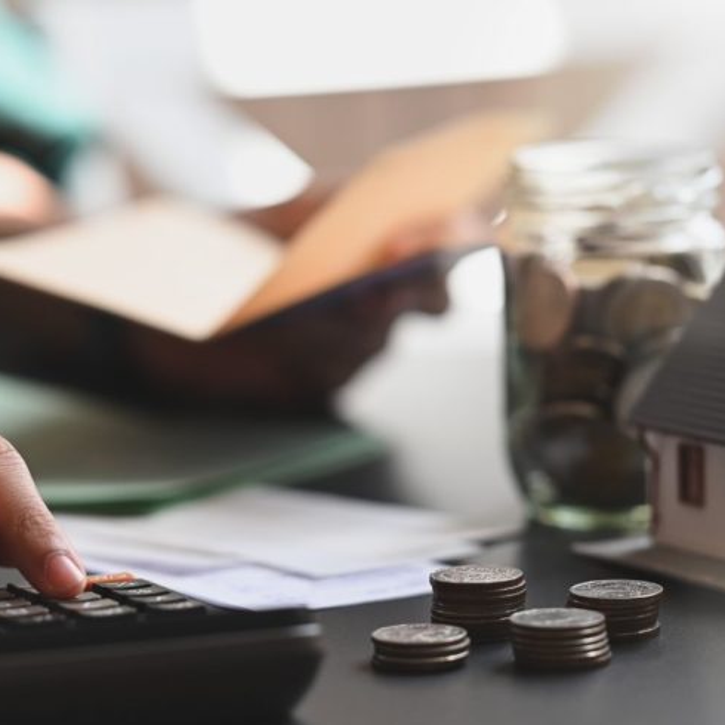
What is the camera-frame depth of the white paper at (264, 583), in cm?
97.2
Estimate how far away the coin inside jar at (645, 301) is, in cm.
102.8
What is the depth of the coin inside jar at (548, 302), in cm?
105.4
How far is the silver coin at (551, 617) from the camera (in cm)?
87.1
